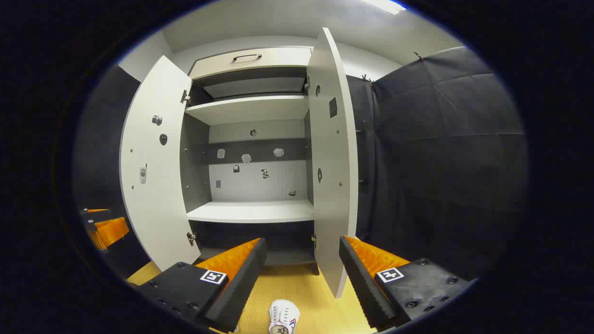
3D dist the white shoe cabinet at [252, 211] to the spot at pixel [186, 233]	11.2 in
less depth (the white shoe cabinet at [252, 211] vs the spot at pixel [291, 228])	the white shoe cabinet at [252, 211]
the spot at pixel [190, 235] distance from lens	15.8 in
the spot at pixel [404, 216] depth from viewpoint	29.1 in
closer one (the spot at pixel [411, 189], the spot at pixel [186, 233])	the spot at pixel [186, 233]
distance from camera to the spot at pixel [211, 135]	27.4 in
